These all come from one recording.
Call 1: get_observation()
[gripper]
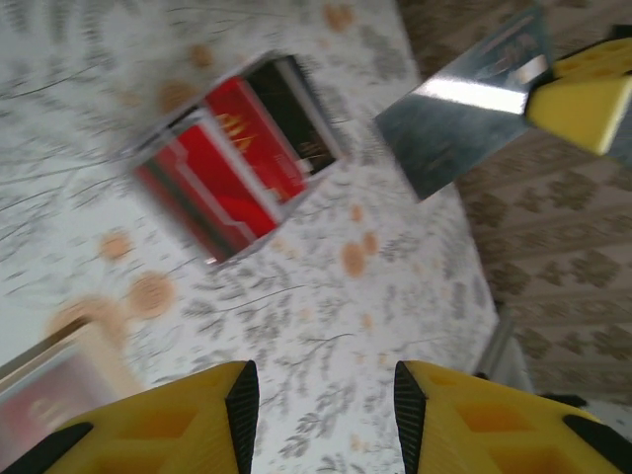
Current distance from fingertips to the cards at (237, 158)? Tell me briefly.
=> It measures 7.5 inches.
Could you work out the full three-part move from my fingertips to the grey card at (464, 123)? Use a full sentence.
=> The grey card at (464, 123) is 2.6 inches to the right, 1.6 inches up and 4.7 inches forward.
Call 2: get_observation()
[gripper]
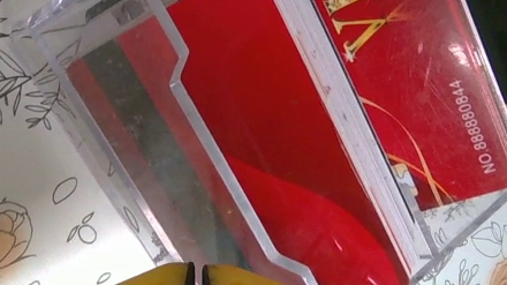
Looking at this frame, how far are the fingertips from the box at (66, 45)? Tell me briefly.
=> Around 2.8 inches to the box at (66, 45).
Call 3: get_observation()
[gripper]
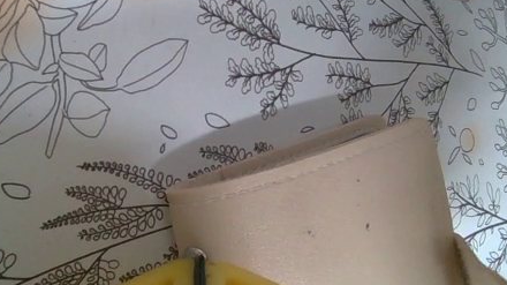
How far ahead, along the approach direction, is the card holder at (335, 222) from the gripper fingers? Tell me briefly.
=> 0.5 inches forward.
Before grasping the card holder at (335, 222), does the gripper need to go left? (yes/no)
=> No.
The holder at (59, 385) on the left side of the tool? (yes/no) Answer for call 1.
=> Yes.
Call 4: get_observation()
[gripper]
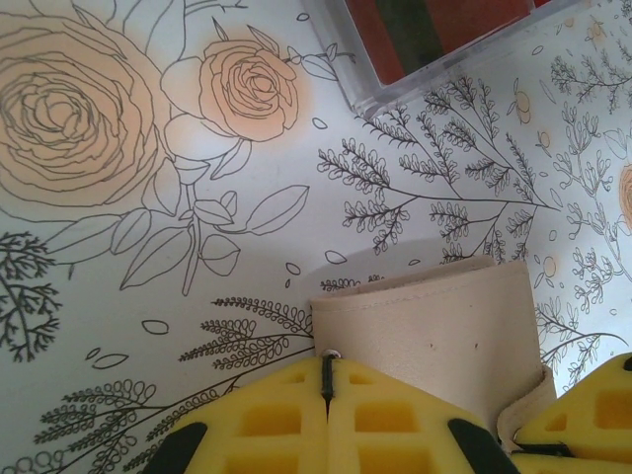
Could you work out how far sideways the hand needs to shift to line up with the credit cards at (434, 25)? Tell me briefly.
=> My estimate is 1.1 inches to the right.
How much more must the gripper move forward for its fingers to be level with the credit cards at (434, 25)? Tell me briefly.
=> Roughly 1.6 inches ahead of the tips.
